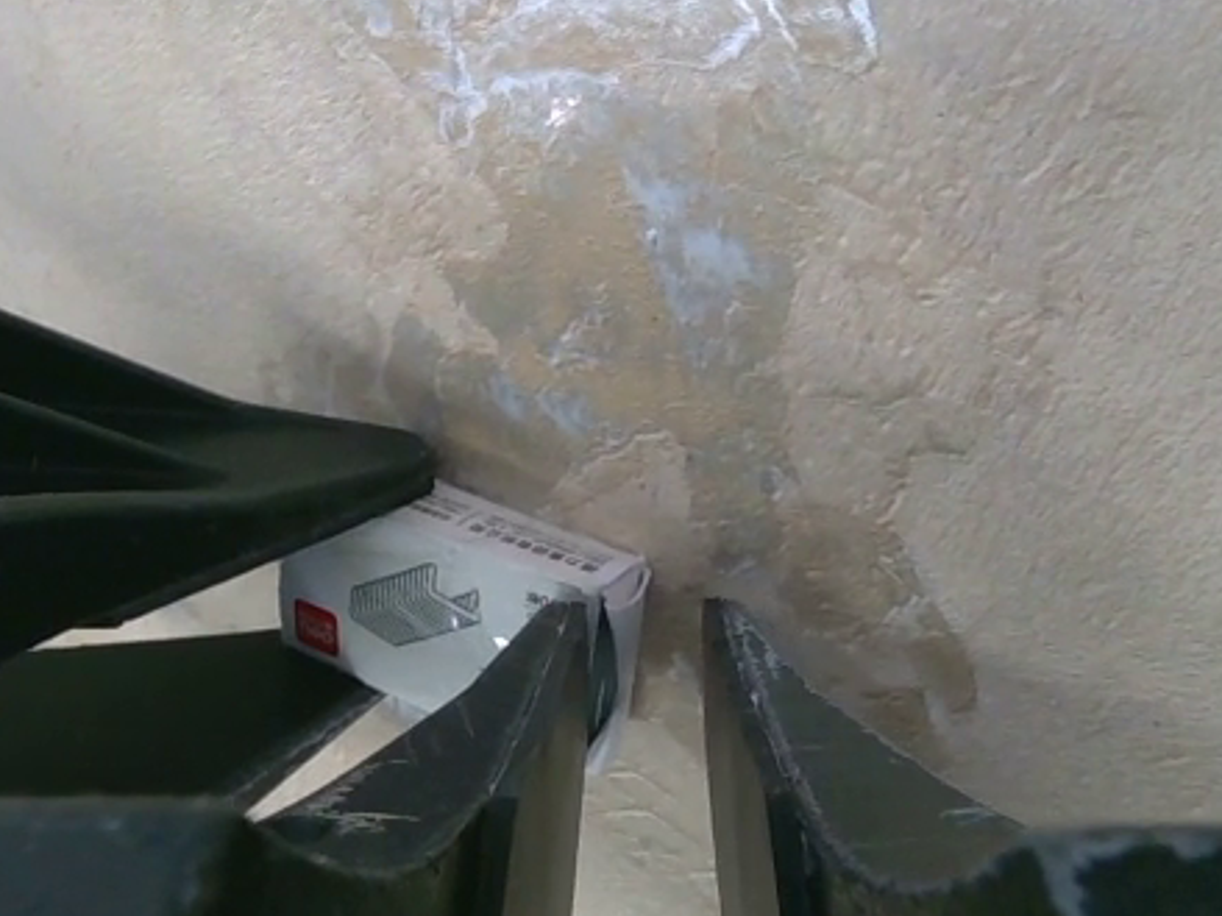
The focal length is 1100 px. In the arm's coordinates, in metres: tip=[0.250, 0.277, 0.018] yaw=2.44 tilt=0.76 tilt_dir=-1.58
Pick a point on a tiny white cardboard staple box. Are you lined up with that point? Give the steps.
Tiny white cardboard staple box: at (424, 591)
Where the gripper would land if lowered vertically: (677, 598)
Gap right in the image ~ -0.030 m
Gap up in the image ~ 0.000 m
Image right, in the arm's axes = (cos(yaw), sin(yaw)) = (cos(2.44), sin(2.44)) = (-0.764, 0.645)
Image up, in the arm's axes = (-sin(yaw), cos(yaw)) = (-0.645, -0.764)
Move = gap right * image right + gap up * image up = -0.030 * (-0.764, 0.645) + 0.000 * (-0.645, -0.764) = (0.023, -0.019) m
New position = tip + move = (0.250, 0.277) + (0.023, -0.019) = (0.273, 0.258) m
Length of the move = sqrt(0.023**2 + (-0.019)**2) = 0.030 m
Lined up (within 0.02 m)? 0.030 >= 0.02, so no
